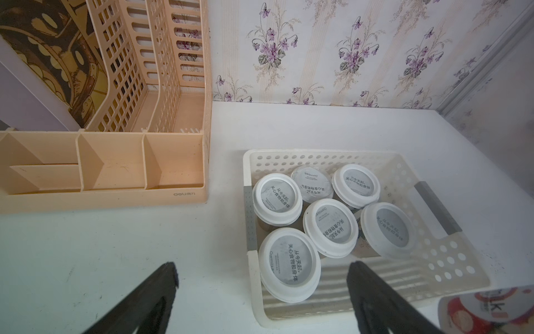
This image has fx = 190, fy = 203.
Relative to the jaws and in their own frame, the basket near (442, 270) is 25.9 centimetres right, 16.3 centimetres down and 11.4 centimetres forward.
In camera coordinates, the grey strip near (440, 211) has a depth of 27.6 centimetres.
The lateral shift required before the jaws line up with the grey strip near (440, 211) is 26.1 centimetres right.
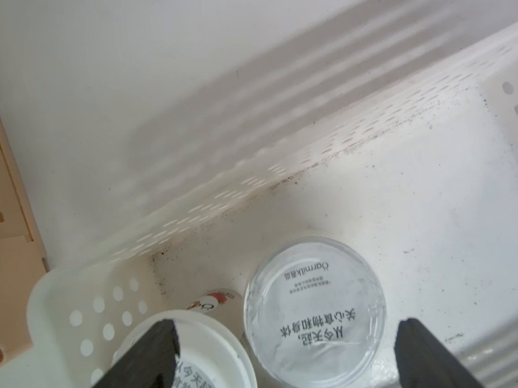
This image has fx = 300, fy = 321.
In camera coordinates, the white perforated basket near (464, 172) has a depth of 20.5 centimetres.
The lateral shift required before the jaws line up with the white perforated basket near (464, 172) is 12.0 centimetres right.
